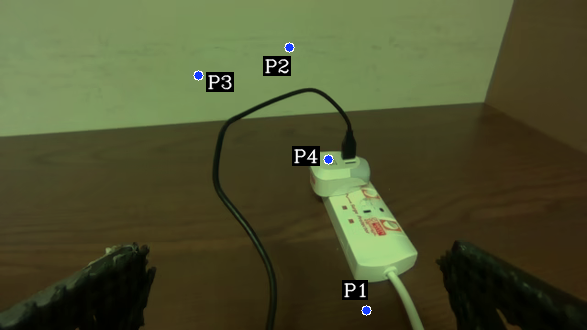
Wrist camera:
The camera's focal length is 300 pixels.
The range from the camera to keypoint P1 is 25.5 centimetres.
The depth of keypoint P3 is 56.1 centimetres.
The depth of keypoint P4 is 35.9 centimetres.
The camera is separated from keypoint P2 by 56.1 centimetres.
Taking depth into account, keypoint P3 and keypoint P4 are 34.0 centimetres apart.
